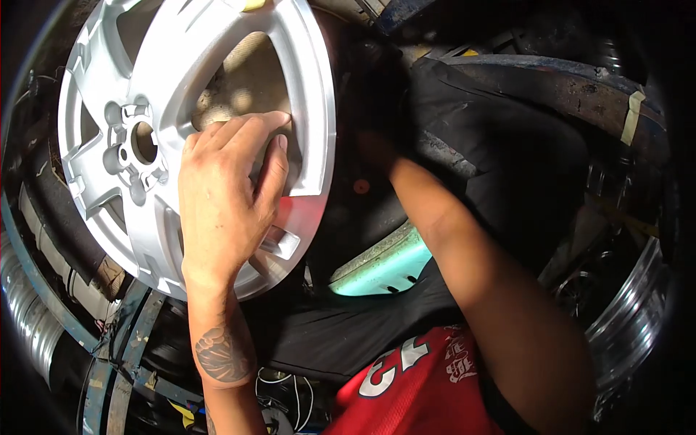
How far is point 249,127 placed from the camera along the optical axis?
0.467ft

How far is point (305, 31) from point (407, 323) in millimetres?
430

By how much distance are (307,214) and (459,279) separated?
0.170 m

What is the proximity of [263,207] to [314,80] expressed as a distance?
9.8cm

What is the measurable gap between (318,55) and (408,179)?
26.9 cm

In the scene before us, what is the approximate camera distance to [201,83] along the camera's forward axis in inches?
5.75

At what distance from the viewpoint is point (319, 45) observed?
4.61 inches

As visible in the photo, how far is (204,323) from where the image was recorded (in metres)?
0.168

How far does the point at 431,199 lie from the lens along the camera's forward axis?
29.7 centimetres

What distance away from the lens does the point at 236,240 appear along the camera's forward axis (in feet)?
0.497

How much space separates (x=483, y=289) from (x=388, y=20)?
47.7cm

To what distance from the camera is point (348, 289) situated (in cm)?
42.3

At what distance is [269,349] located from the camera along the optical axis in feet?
0.956

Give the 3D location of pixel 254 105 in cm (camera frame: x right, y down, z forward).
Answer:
(-14.1, -18.3, 32.6)

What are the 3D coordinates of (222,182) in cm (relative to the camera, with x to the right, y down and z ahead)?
(-7.6, -2.0, 13.1)

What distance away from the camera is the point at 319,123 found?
152 millimetres

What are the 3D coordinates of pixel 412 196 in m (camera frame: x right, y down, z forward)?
(0.116, -0.026, 0.334)

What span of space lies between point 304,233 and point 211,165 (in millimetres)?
105
